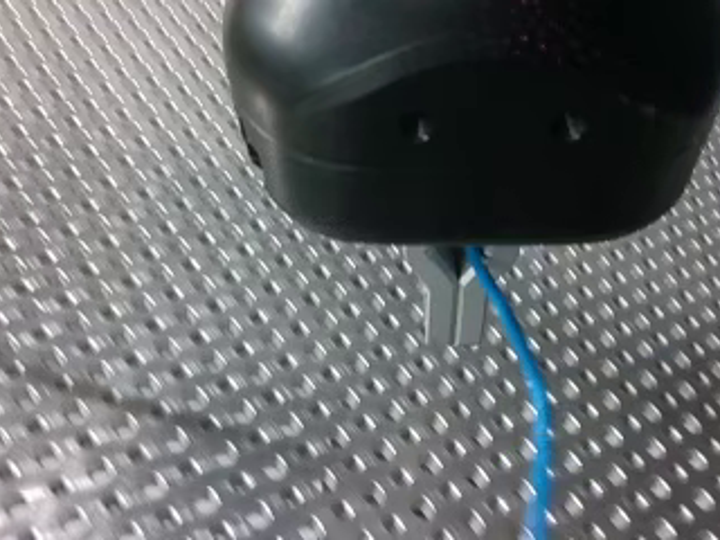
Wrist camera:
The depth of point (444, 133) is 3.2 inches.
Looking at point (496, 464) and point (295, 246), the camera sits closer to point (496, 464).
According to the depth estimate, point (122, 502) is 10.0 inches from the camera.
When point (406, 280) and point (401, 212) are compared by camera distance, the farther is point (406, 280).
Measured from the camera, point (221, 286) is 13.1 inches away.
